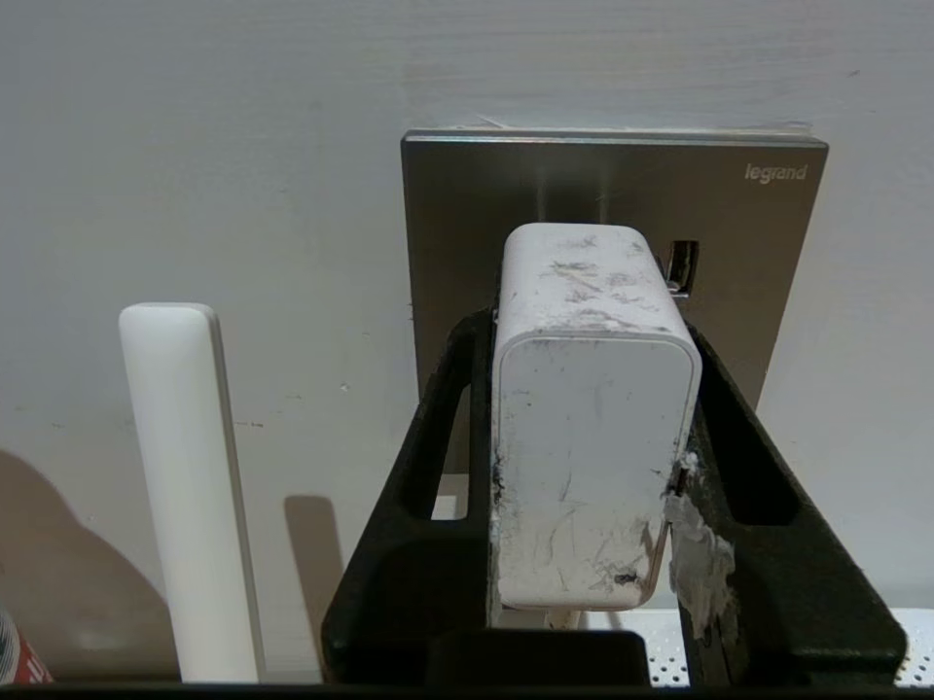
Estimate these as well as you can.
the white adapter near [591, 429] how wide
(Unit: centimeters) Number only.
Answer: 3.0
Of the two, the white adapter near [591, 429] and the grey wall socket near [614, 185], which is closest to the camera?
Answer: white adapter
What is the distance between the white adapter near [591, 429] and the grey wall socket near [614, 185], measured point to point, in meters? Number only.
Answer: 0.062
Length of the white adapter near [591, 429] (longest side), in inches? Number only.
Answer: 2.8
